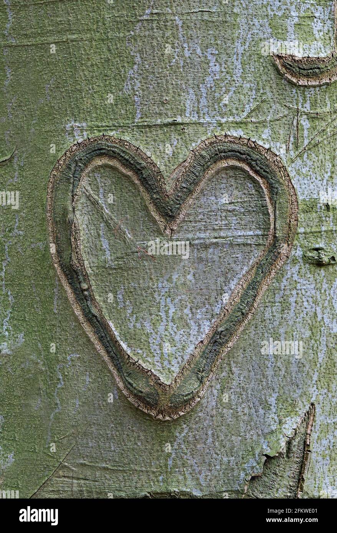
Question: Could a parallel gripper set to 9 inches close around the carved heart near <168, 257>?
Options: No | Yes
Answer: Yes

Question: Please report the distance between the lens and the carved heart near <168, 257>.
Options: 34.4 inches | 16.8 inches | 70.2 inches
Answer: 16.8 inches

